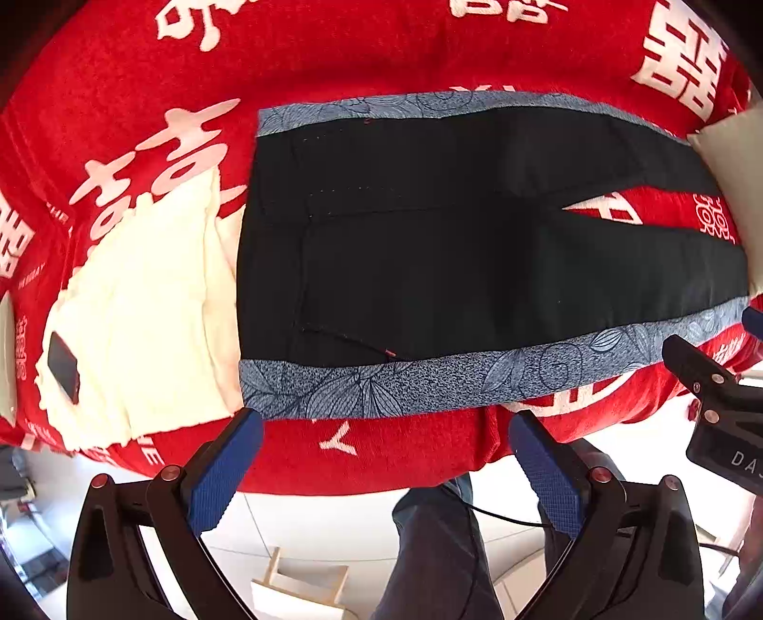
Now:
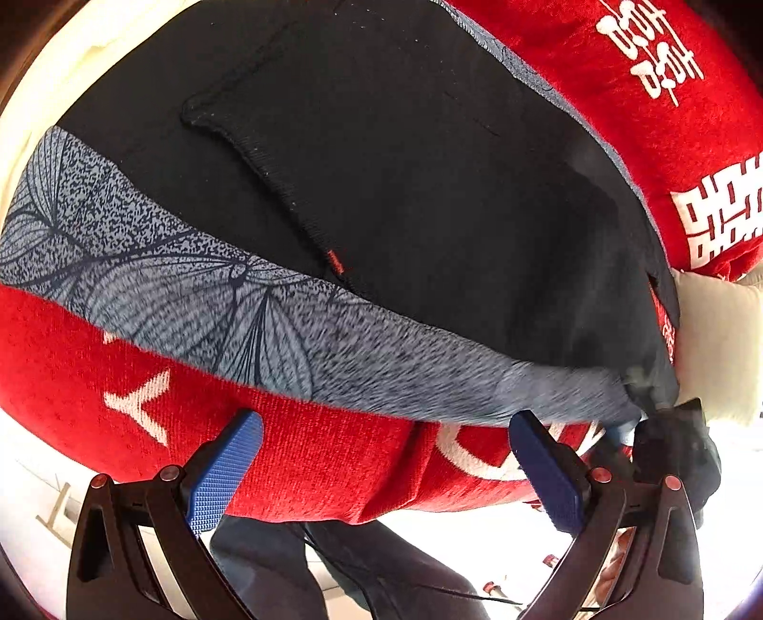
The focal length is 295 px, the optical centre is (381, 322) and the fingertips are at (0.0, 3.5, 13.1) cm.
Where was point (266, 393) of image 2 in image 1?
[385, 416]
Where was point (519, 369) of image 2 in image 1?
[504, 359]
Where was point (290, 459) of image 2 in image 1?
[415, 438]
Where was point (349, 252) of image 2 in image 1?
[393, 345]
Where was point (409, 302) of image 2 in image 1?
[429, 351]
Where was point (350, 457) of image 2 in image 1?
[446, 428]
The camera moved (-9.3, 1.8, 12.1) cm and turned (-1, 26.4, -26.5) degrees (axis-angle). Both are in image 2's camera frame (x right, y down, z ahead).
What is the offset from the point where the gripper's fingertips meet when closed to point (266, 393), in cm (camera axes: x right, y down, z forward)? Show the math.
Same point in image 1: (385, 416)
Lens distortion: too large to triangulate
Depth ~ 11.2 cm
Right of the camera ~ -4.7 cm
Down from the camera ~ 2.9 cm
From the fingertips = (right, down, depth) - fingertips = (-4.7, 2.9, 11.2) - (0.0, 3.5, 13.1) = (-4.7, -0.6, -1.9) cm
Between the fingers? maybe
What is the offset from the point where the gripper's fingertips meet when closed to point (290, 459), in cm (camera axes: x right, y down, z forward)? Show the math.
Same point in image 1: (415, 438)
Lens distortion: too large to triangulate
Depth ~ 12.5 cm
Right of the camera ~ -4.3 cm
Down from the camera ~ 6.5 cm
From the fingertips = (right, down, depth) - fingertips = (-4.3, 6.5, 12.5) - (0.0, 3.5, 13.1) = (-4.3, 3.0, -0.6) cm
Between the fingers? no
